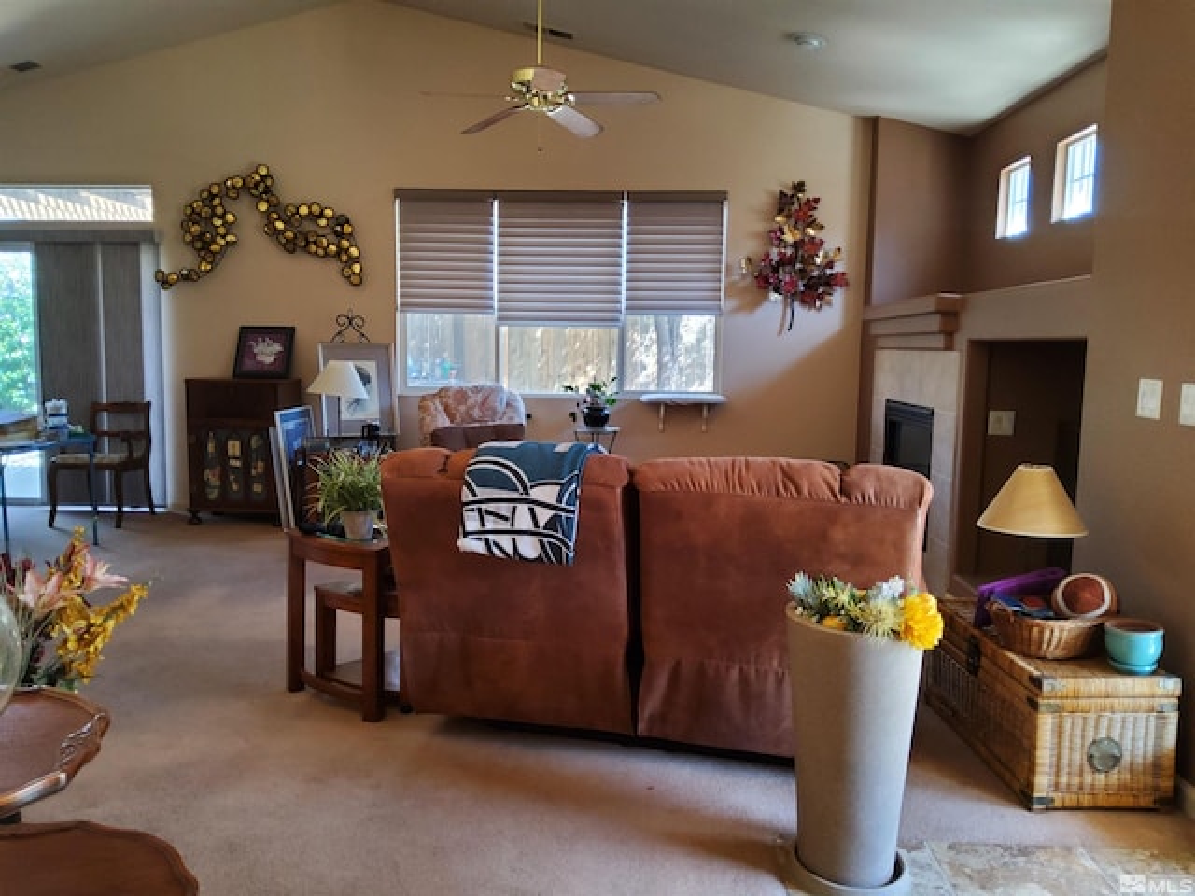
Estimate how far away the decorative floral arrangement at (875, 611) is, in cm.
203.1
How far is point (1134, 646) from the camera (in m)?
2.51
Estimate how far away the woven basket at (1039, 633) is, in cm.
263.5
